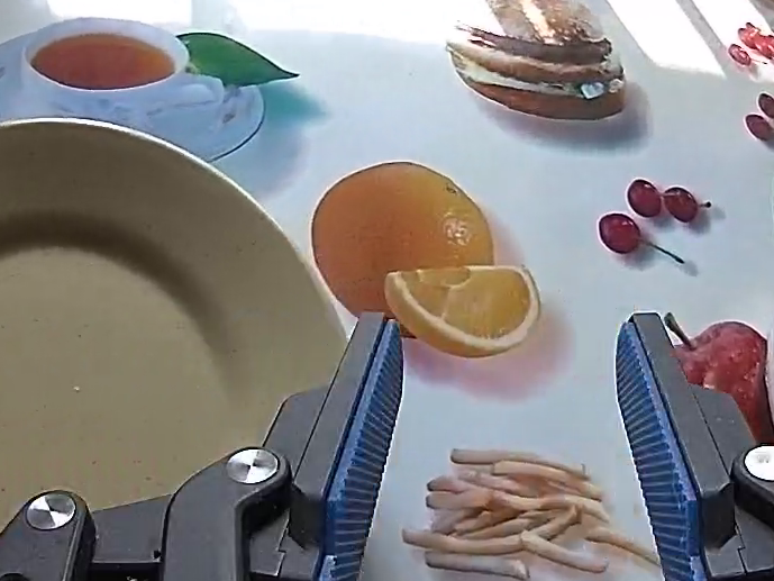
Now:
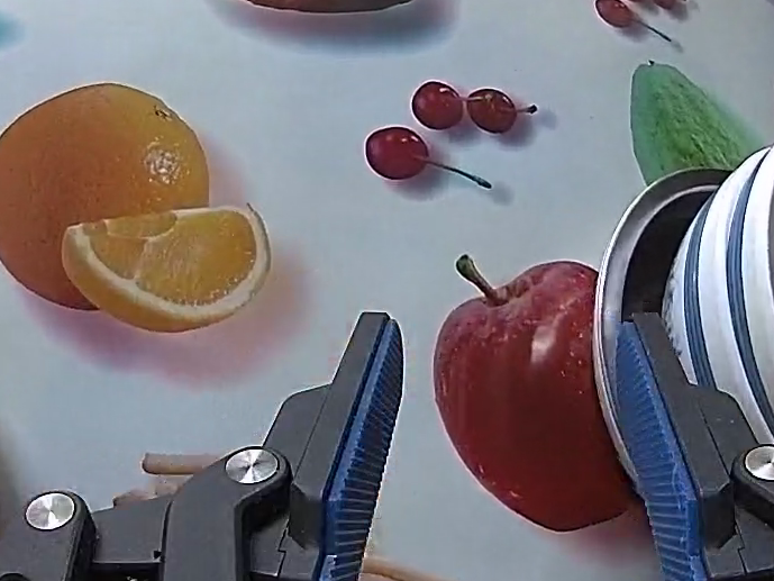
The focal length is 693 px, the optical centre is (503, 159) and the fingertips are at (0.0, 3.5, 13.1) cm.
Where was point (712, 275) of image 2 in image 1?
out of view
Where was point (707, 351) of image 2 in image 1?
out of view
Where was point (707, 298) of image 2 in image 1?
out of view
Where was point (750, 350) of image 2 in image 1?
out of view
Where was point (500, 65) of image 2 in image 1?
[684, 168]
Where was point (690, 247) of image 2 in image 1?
out of view
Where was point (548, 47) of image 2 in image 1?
[716, 155]
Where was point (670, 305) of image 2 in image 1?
out of view
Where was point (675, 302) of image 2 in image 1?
out of view
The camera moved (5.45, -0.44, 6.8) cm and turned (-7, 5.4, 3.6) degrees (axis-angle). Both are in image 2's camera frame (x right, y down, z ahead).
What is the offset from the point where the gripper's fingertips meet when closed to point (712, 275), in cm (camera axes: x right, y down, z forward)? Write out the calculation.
In image 1: out of view, so can't triangulate
Depth ≈ 15.4 cm
Right of the camera ≈ 4.9 cm
Down from the camera ≈ 2.7 cm
Offset = (right, down, depth) - fingertips = (4.9, 2.7, 15.4) - (0.0, 3.5, 13.1) = (4.9, -0.8, 2.3) cm
Between the fingers? no
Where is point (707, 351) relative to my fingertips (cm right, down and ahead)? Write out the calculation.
In image 1: out of view, so can't triangulate
Depth ≈ 15.0 cm
Right of the camera ≈ 4.7 cm
Down from the camera ≈ 4.4 cm
Offset = (right, down, depth) - fingertips = (4.7, 4.4, 15.0) - (0.0, 3.5, 13.1) = (4.7, 0.9, 1.9) cm
Between the fingers? no
